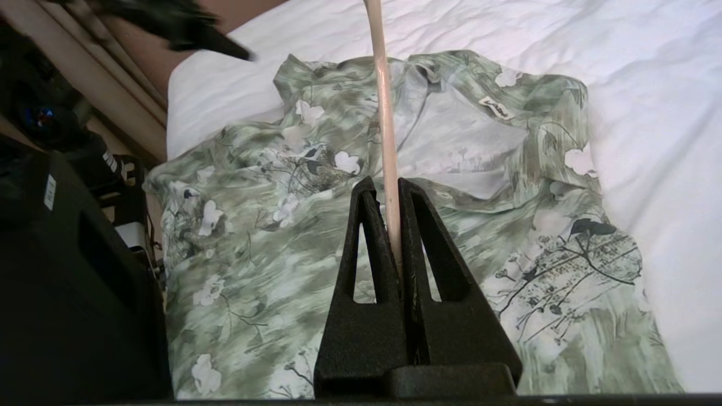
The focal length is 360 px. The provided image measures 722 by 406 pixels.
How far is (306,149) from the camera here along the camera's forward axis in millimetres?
507

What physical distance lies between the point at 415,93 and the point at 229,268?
0.32m

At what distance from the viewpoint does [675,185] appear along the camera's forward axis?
32.8cm

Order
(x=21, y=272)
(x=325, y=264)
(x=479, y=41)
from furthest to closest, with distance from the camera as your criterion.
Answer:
(x=479, y=41)
(x=325, y=264)
(x=21, y=272)

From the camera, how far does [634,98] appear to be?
0.40 metres

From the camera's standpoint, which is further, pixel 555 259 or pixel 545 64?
pixel 545 64

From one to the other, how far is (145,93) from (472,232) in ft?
4.71

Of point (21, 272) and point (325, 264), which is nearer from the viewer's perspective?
point (21, 272)

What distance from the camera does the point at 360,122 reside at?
1.644 ft

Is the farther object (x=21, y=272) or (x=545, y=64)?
(x=545, y=64)

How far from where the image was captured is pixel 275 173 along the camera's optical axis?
50.0 centimetres

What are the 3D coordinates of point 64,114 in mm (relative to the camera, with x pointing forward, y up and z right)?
(541, 137, -451)

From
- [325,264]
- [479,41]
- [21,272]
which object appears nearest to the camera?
[21,272]

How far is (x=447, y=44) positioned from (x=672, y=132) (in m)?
0.33

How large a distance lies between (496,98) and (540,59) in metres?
0.09

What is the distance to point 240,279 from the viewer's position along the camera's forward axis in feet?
1.36

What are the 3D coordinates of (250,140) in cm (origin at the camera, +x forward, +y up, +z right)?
(51.9, 9.2, -16.2)

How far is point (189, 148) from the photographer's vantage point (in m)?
0.63

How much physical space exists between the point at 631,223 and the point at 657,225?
0.062ft

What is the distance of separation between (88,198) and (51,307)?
13.2cm

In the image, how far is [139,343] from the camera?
0.37 m

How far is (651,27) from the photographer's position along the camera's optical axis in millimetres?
450

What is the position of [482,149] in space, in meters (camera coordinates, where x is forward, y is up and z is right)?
(0.417, 0.064, 0.136)
